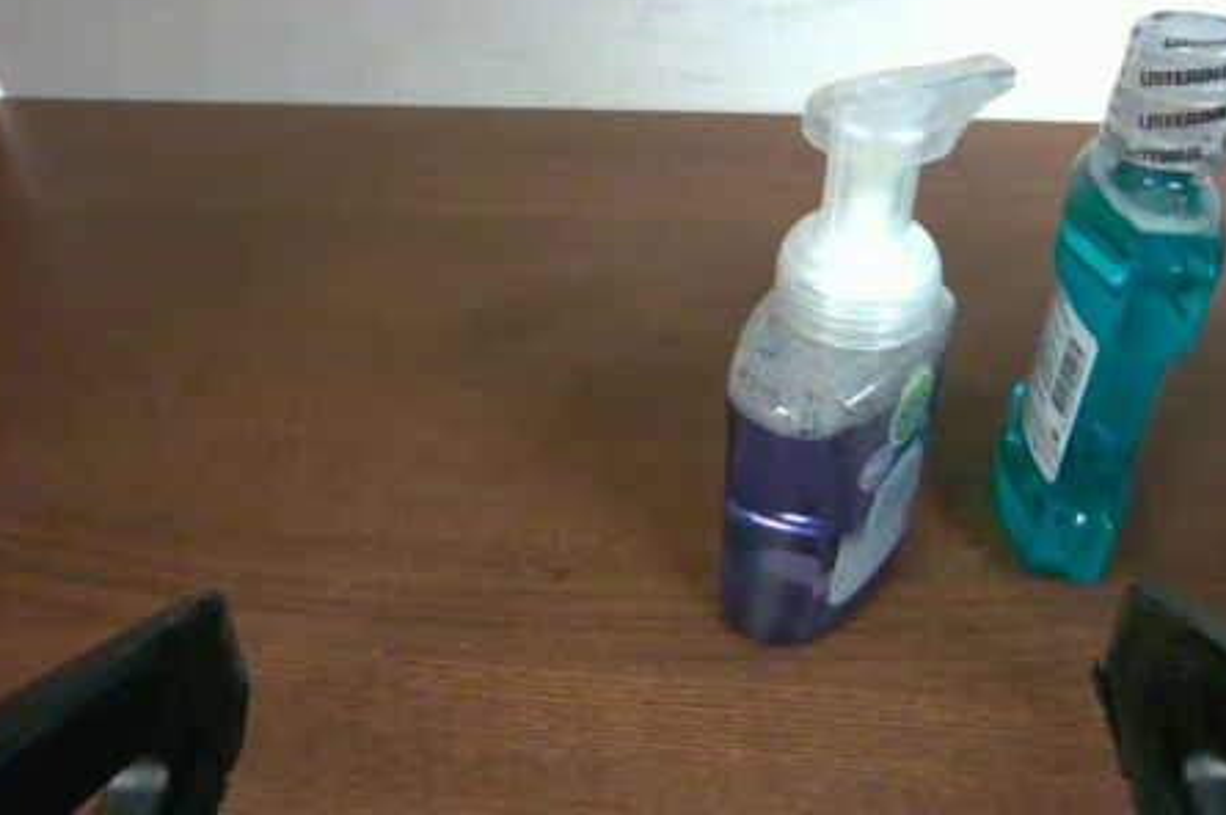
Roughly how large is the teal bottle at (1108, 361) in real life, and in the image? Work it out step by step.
Real size ≈ 17.3 cm
Endpoints: (1051, 574), (1202, 16)
Size in pixels = √((1202 − 1051)² + (574 − 16)²) = 578 px
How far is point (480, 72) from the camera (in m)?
0.620
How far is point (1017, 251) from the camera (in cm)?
45.9
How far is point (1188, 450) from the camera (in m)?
0.340
